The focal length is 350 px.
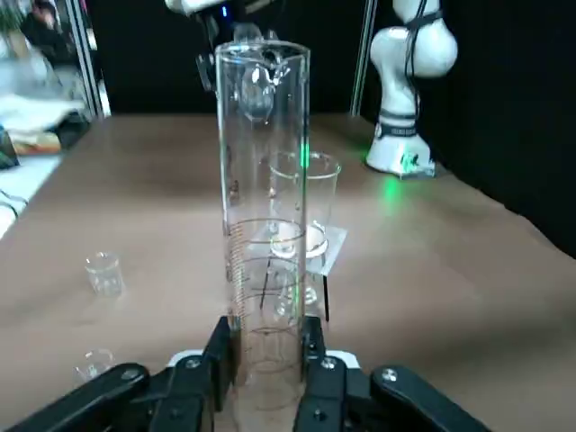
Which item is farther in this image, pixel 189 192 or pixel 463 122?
pixel 463 122

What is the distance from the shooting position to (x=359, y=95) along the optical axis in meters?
1.633

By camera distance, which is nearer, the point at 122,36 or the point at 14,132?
the point at 14,132

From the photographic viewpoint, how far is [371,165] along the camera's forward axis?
3.686ft

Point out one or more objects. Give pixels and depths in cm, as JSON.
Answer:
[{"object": "graduated cylinder", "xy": [265, 225], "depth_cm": 11.9}]

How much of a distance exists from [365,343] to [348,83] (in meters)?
1.371

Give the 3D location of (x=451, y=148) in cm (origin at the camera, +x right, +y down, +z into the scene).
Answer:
(52.4, -23.6, 112.5)

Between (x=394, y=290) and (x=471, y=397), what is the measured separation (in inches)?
8.29

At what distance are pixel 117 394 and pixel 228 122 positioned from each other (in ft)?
0.280

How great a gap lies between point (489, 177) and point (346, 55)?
879 mm

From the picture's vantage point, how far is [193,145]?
1.208m

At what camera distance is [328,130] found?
1.446 m

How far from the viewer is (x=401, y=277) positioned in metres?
0.663

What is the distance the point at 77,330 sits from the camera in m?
0.512

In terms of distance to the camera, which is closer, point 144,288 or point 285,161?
point 285,161

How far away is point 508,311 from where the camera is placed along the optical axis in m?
0.599

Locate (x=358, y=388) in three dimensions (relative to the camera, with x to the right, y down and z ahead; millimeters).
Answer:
(20, 50, 103)

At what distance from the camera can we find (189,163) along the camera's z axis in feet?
3.521
